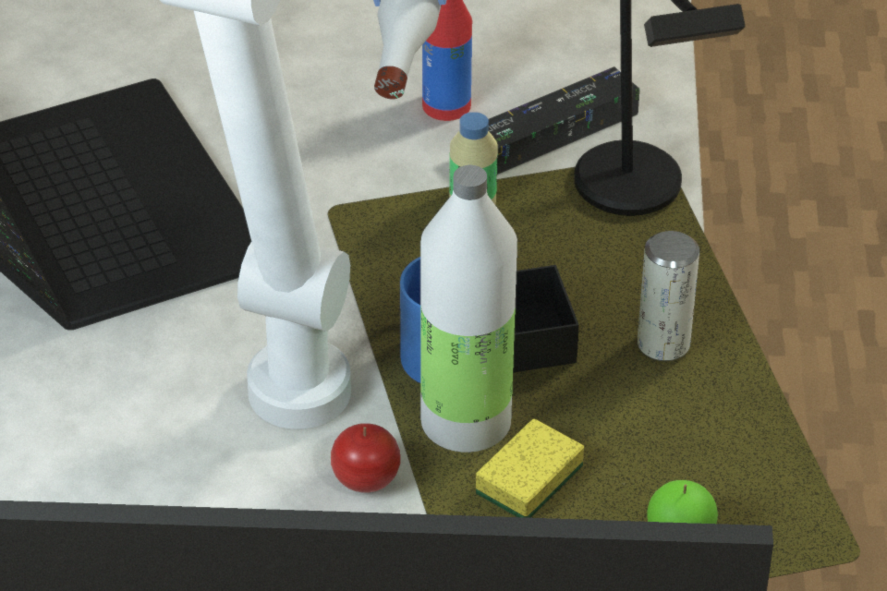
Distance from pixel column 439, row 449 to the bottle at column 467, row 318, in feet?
0.6 feet
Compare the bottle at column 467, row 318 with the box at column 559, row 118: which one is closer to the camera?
The bottle
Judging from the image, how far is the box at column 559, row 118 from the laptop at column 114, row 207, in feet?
1.6 feet
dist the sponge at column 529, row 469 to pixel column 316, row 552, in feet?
1.3 feet
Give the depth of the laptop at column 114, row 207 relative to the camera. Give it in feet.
8.7 feet
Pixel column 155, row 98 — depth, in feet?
9.1 feet
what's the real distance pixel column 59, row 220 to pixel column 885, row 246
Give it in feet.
5.2 feet
